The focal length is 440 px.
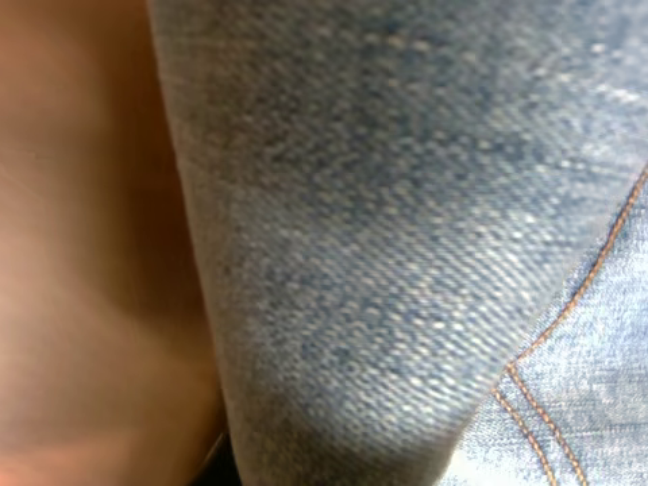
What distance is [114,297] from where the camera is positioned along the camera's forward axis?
0.098 meters

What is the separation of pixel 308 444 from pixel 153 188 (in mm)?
61

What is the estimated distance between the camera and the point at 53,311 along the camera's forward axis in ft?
0.307

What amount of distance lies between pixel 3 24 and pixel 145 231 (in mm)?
45

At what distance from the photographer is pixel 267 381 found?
0.226 feet

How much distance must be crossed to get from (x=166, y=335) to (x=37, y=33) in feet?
0.228

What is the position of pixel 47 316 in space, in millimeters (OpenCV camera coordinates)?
(-61, 16, 94)

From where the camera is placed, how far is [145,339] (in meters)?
0.105

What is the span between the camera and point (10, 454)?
102 mm

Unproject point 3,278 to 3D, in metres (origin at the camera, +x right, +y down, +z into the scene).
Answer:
(-0.066, 0.007, 0.087)

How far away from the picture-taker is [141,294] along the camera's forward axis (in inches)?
3.96

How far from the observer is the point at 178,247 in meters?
0.100

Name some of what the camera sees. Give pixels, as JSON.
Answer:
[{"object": "denim", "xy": [411, 272]}]

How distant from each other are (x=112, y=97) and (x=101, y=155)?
0.012 metres

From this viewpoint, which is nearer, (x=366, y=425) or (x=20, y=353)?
(x=366, y=425)

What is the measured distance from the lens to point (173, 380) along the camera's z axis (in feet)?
0.370

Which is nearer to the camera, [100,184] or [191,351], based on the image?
[100,184]
